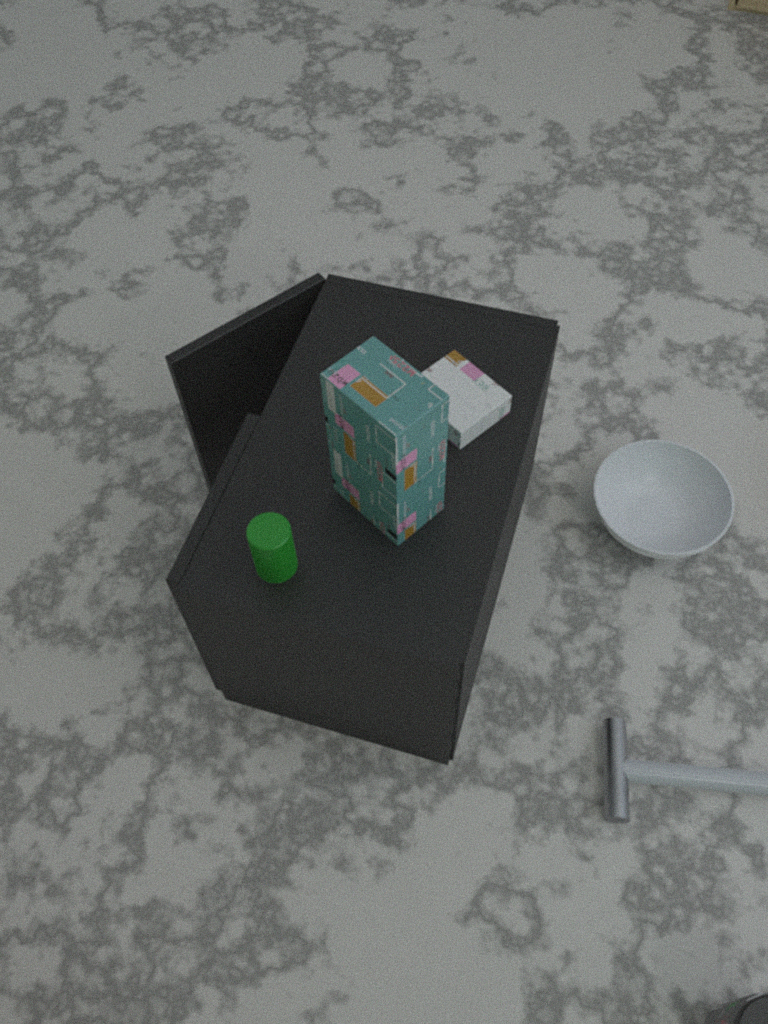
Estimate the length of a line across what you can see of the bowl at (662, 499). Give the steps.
Actual size ≈ 16.8 cm
Edge pixels: (595, 499), (733, 499)
Size in the image = 733 - 595 = 138 px
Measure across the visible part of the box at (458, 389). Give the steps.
Actual size ≈ 8.8 cm
Edge pixels: (438, 362), (487, 428)
Size in the image = √((487 - 438)² + (428 - 362)²) = 82 px
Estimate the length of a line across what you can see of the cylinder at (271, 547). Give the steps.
Actual size ≈ 3.8 cm
Edge pixels: (252, 552), (293, 542)
Size in the image = √((293 - 252)² + (552 - 542)²) = 42 px
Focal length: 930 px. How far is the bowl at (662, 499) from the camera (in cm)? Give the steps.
Distance from the camera = focal length · actual size / size in the image = 930 · 16.8 / 138 = 113.2 cm
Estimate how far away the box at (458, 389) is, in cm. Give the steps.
Distance from the camera = focal length · actual size / size in the image = 930 · 8.8 / 82 = 99.8 cm
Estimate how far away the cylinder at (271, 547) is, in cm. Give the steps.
Distance from the camera = focal length · actual size / size in the image = 930 · 3.8 / 42 = 84.1 cm
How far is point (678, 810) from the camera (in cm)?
101.4
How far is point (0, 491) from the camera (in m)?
1.261
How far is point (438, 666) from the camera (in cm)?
82.4
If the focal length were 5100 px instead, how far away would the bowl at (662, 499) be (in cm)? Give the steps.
Distance from the camera = focal length · actual size / size in the image = 5100 · 16.8 / 138 = 620.9 cm
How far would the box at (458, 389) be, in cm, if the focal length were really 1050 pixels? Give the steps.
Distance from the camera = focal length · actual size / size in the image = 1050 · 8.8 / 82 = 112.7 cm
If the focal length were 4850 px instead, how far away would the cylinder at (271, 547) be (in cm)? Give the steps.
Distance from the camera = focal length · actual size / size in the image = 4850 · 3.8 / 42 = 438.8 cm
